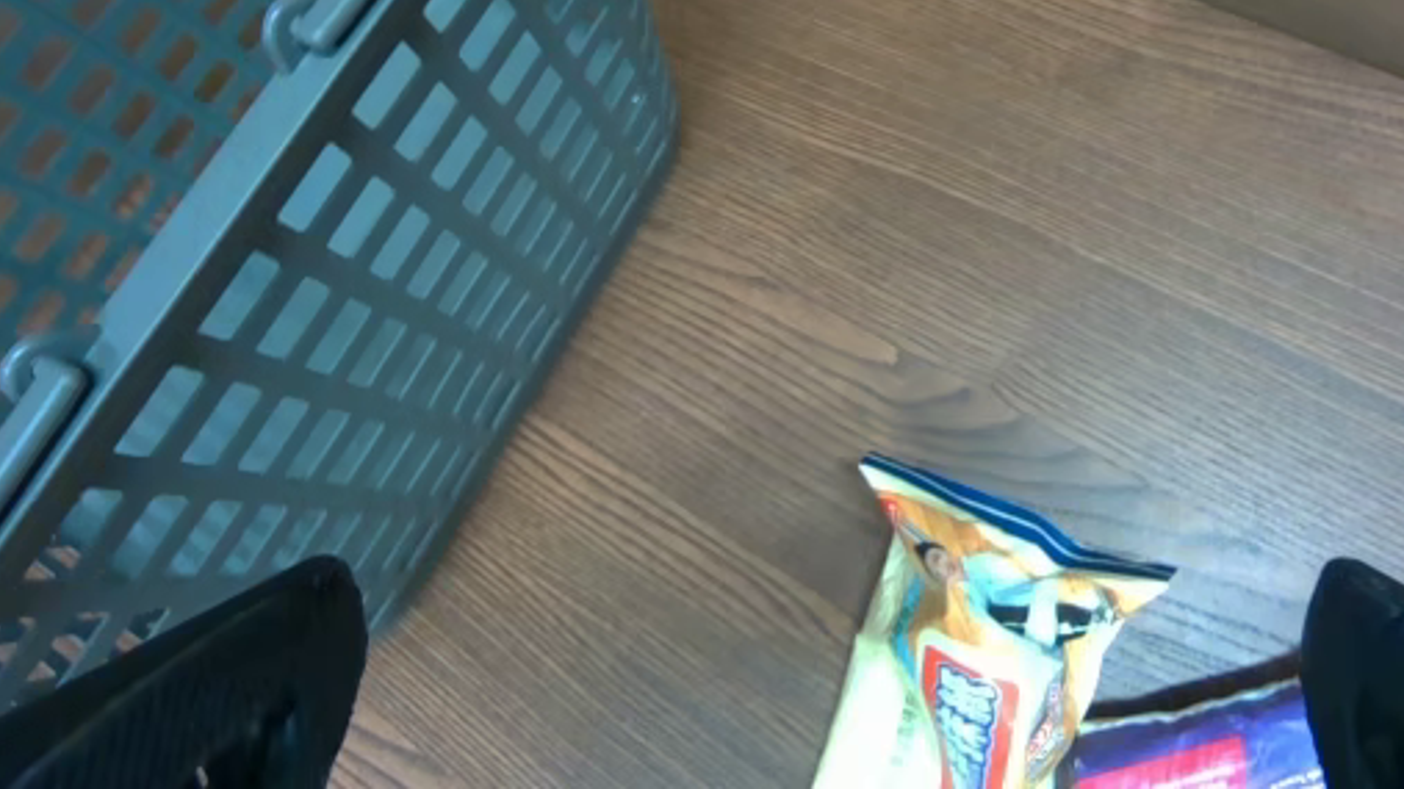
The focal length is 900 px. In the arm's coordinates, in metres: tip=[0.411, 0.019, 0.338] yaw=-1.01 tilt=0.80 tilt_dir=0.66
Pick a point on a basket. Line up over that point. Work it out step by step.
Basket: at (306, 112)
Spot straight below the gripper: (889, 611)
Offset right in the picture ~ -0.132 m
Offset up in the picture ~ 0.113 m
Picture right, in the arm's axes = (cos(yaw), sin(yaw)) = (cos(-1.01), sin(-1.01)) = (0.532, -0.847)
Picture up, in the arm's axes = (-sin(yaw), cos(yaw)) = (0.847, 0.532)
Move = offset right * picture right + offset up * picture up = -0.132 * (0.532, -0.847) + 0.113 * (0.847, 0.532) = (0.025, 0.172) m
New position = tip + move = (0.411, 0.019) + (0.025, 0.172) = (0.436, 0.191) m
Length of the move = sqrt(0.025**2 + 0.172**2) = 0.174 m
Already lined up (within 0.02 m)? 0.174 >= 0.02, so no
